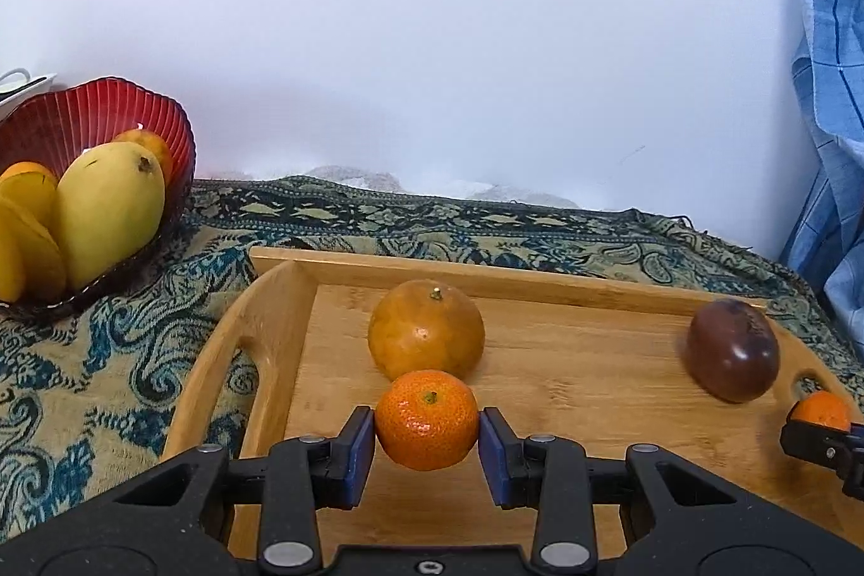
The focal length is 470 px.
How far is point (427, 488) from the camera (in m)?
0.18
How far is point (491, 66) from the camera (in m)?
0.43
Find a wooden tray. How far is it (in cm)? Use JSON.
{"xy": [581, 357], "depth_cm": 25.5}
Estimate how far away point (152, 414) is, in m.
0.19
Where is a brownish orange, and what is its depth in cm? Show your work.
Position in the image: (426, 417)
Opposite edges: (423, 370), (430, 470)
Size in pixels = √((430 − 423)² + (470 − 370)²) = 100 px
Actual size ≈ 3.2 cm
Depth = focal length × actual size ÷ size in pixels = 470 × 3.2 ÷ 100 = 15.0 cm
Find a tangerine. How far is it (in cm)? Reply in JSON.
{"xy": [819, 408], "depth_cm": 17.7}
